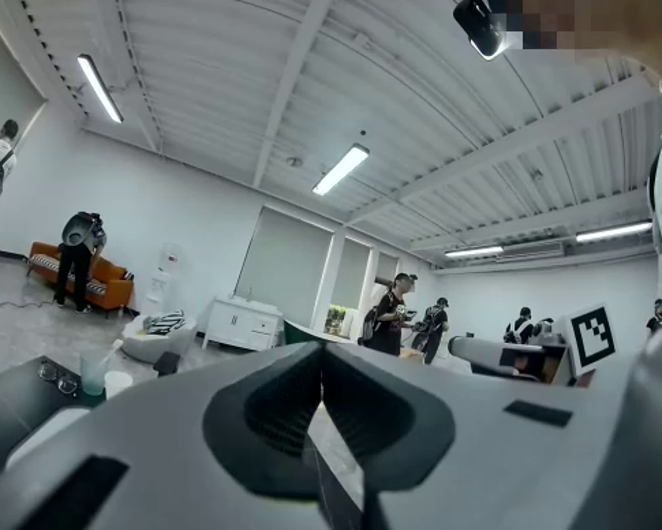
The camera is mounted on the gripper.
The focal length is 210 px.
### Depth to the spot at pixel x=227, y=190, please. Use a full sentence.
The estimated depth of the spot at pixel x=227, y=190 from the camera is 313 centimetres.

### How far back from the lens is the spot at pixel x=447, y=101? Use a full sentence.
Relative to the camera, the spot at pixel x=447, y=101 sits at a depth of 126 centimetres.

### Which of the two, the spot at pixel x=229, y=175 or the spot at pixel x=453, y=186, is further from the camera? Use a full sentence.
Comparing the spot at pixel x=453, y=186 and the spot at pixel x=229, y=175, the more distant object is the spot at pixel x=229, y=175.

